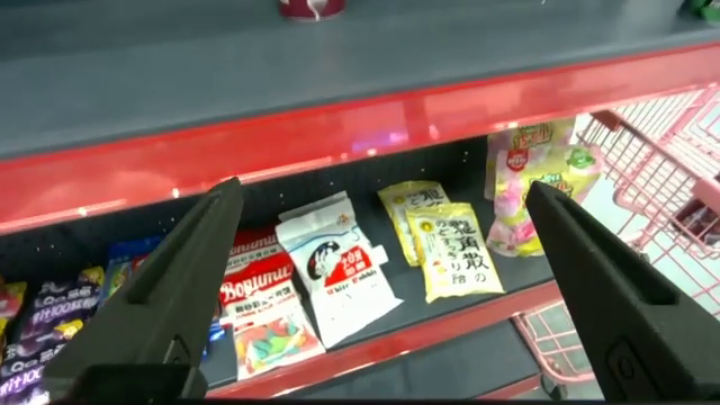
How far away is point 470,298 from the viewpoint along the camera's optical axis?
1.972 feet

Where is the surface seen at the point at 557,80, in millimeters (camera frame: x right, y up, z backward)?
(150, 99, -277)

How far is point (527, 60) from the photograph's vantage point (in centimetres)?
27.0

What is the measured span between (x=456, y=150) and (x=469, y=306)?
0.316 meters

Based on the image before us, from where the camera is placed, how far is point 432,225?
0.667 m

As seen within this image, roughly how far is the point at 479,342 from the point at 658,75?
0.796 meters

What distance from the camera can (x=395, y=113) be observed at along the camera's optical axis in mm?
252

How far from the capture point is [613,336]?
8.5cm

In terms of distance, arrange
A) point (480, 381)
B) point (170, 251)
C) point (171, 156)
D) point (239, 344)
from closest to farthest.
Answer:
point (170, 251), point (171, 156), point (239, 344), point (480, 381)

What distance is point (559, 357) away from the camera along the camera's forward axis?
977mm

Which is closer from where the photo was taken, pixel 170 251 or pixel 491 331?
pixel 170 251

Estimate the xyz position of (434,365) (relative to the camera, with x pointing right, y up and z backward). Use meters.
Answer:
(0.189, -0.383, -0.916)

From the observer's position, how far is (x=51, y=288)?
59.5 cm

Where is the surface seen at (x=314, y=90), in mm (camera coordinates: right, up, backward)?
(-30, 81, -246)

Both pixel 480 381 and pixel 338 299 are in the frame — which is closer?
pixel 338 299

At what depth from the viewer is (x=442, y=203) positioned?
28.16 inches

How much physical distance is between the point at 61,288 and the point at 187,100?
545mm

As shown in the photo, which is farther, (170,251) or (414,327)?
(414,327)

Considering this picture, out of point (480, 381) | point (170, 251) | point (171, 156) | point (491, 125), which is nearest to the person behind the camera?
point (170, 251)

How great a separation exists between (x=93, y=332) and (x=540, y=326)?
1305 mm

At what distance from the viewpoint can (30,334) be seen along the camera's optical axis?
54.7 centimetres

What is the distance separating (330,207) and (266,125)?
0.422 metres

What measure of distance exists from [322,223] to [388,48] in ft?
1.280
